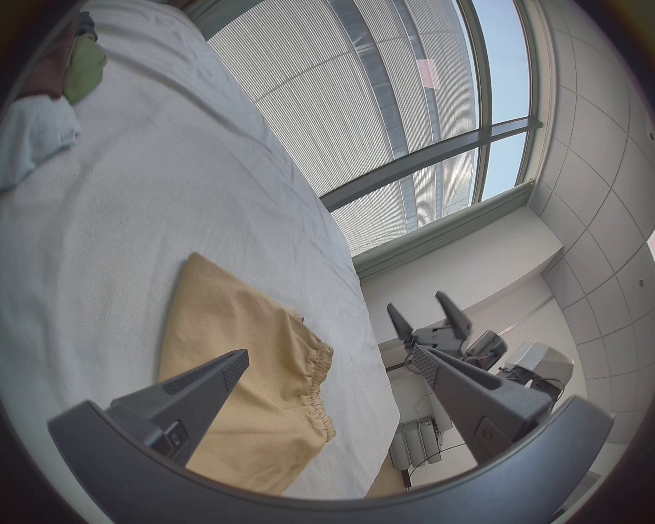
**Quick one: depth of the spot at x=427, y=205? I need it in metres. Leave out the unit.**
1.553

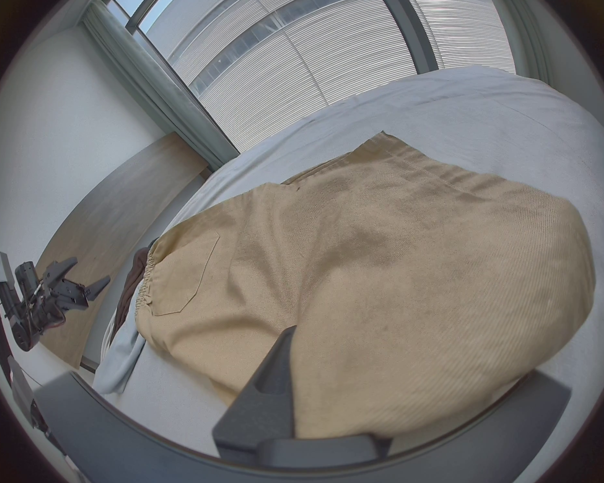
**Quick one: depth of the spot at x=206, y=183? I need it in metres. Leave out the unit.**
0.985

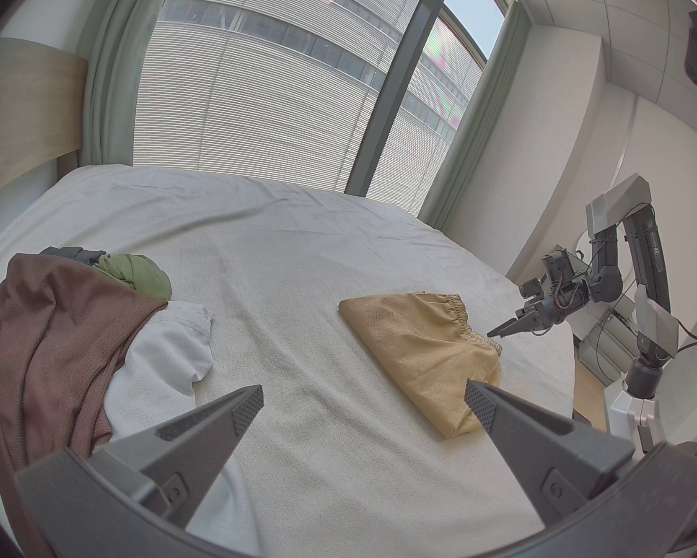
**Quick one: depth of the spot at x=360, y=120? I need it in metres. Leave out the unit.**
1.232

